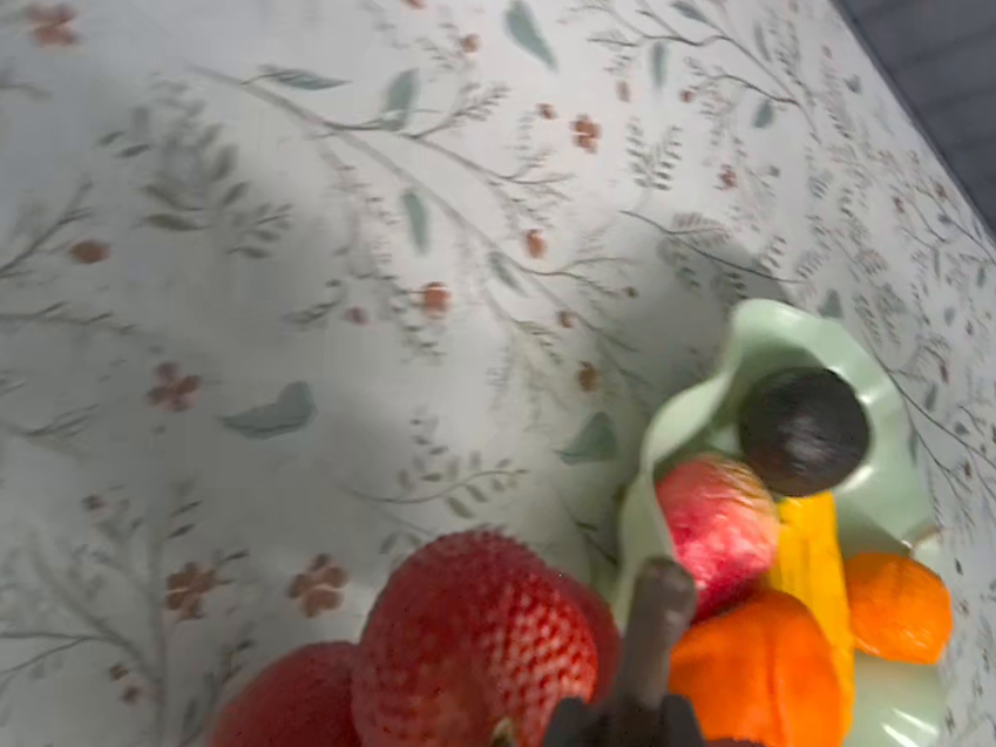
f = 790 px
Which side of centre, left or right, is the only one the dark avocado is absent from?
Left.
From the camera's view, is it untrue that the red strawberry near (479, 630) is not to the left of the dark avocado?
Yes.
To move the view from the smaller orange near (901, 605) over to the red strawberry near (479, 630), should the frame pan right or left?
Left.
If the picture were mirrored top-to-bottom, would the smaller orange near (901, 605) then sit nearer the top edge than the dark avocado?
Yes.
